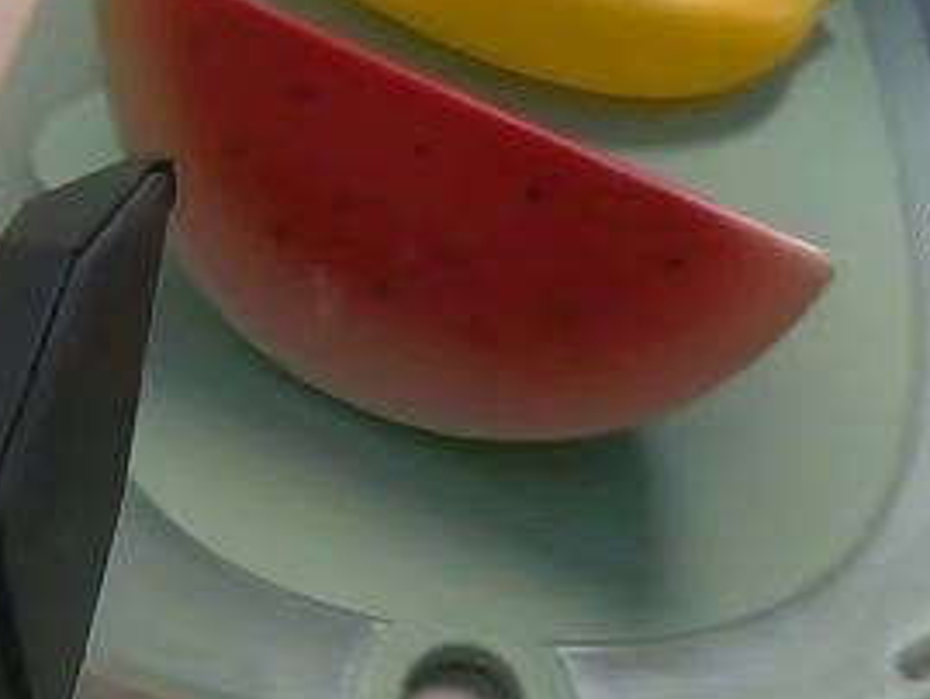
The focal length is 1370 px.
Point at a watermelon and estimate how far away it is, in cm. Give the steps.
Pixel: (444, 237)
Endpoints: (117, 119), (718, 385)
Span in pixels = √((718 - 117)² + (385 - 119)²) = 657 px
Physical span ≈ 11.2 cm
Distance = focal length × physical span / span in pixels = 1370 × 11.2 / 657 = 23.4 cm
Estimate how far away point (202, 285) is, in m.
0.25
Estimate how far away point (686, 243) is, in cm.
20.8
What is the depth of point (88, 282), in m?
0.10
